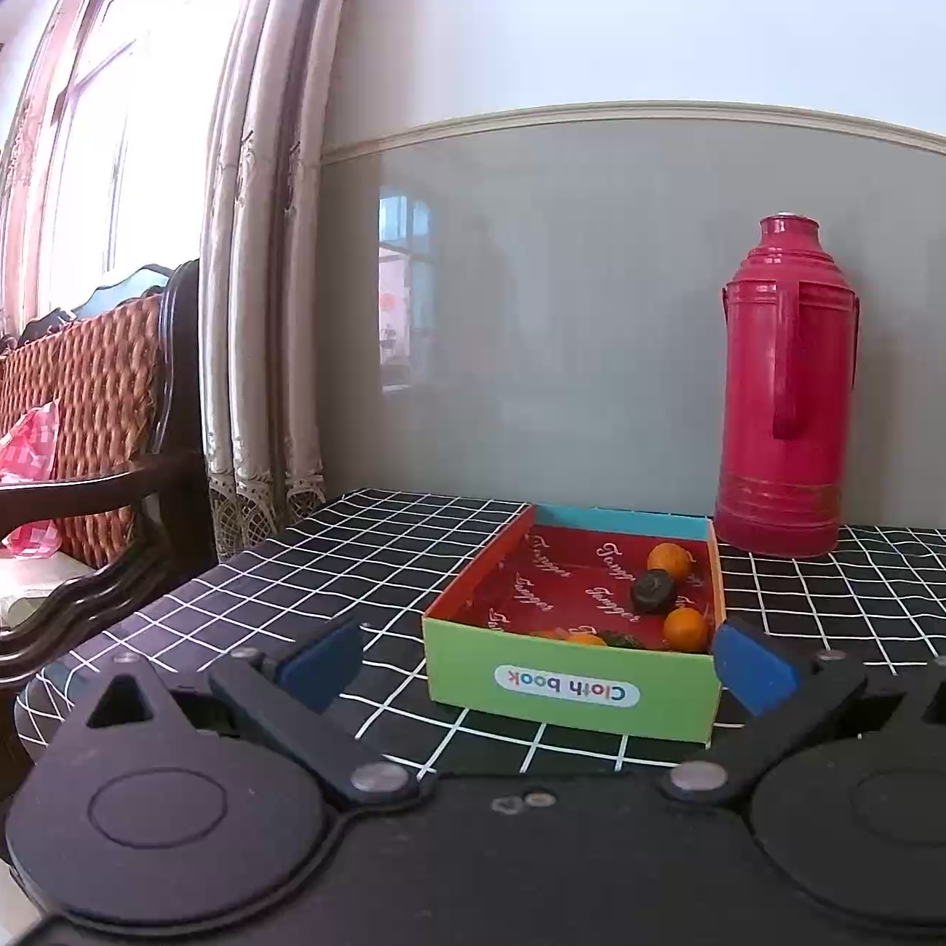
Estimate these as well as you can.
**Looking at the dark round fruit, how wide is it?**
Maybe 37 millimetres.

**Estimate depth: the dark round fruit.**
It's 418 millimetres away.

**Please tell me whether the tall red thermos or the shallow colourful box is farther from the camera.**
The tall red thermos.

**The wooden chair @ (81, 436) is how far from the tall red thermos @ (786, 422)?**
I get 1163 millimetres.

